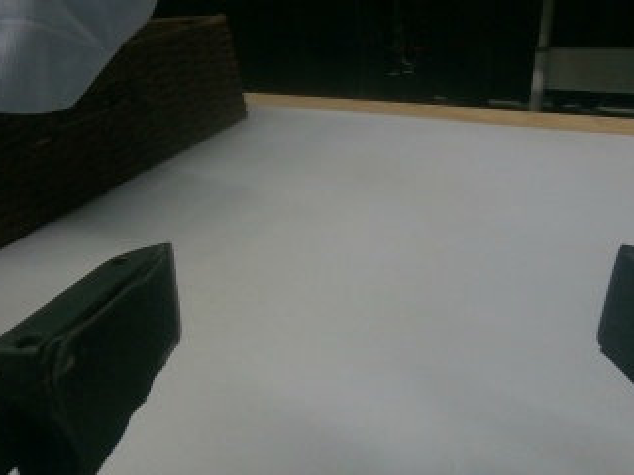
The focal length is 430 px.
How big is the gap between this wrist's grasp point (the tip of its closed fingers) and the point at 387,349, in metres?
0.122

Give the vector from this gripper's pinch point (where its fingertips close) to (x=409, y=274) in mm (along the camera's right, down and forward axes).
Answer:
(42, 16, 153)

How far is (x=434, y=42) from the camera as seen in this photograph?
176.2 centimetres

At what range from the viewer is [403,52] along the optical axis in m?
1.869

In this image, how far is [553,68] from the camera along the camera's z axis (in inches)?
60.84

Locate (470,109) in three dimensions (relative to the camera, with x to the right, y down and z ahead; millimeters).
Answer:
(193, -160, 528)

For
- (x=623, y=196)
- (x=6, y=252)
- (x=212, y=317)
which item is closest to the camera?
(x=212, y=317)

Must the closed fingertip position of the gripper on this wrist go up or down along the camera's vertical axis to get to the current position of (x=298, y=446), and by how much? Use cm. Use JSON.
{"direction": "down", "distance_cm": 8.4}

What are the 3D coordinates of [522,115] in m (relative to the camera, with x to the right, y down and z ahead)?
(0.242, -0.144, 0.491)

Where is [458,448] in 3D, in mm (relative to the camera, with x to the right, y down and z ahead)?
(58, 87, 172)

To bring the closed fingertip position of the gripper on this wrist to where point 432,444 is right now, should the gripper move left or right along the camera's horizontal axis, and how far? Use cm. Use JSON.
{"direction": "right", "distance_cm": 3.2}

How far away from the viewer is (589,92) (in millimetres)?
1550

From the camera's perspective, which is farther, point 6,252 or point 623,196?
point 6,252

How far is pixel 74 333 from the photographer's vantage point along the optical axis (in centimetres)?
6.4

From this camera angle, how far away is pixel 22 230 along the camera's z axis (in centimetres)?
37.9

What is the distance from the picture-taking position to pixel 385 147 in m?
0.424

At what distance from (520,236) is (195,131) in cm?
37.2

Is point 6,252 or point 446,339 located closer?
point 446,339

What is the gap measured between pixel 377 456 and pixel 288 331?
0.087 m

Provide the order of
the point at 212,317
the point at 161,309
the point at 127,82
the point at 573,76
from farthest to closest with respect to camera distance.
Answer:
the point at 573,76 → the point at 127,82 → the point at 212,317 → the point at 161,309

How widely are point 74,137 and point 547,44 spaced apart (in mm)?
1652

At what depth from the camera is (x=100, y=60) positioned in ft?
0.910

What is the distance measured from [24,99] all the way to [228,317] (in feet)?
0.564

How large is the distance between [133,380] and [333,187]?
30.7 centimetres

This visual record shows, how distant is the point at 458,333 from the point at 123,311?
18.4cm

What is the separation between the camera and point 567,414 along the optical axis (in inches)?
6.89

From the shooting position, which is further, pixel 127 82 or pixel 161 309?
pixel 127 82
